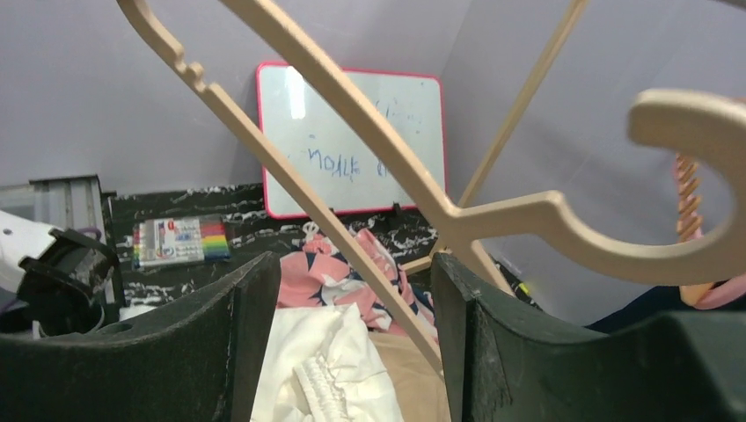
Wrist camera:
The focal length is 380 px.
How far ahead of your fingertips is the white fabric located at (x=325, y=381), counting only the way the gripper faces? (Unit: millimetres) Write numbers in words.
fifty-seven millimetres
Relative to my gripper, is the white fabric located at (x=325, y=381) on the left or the right?
left
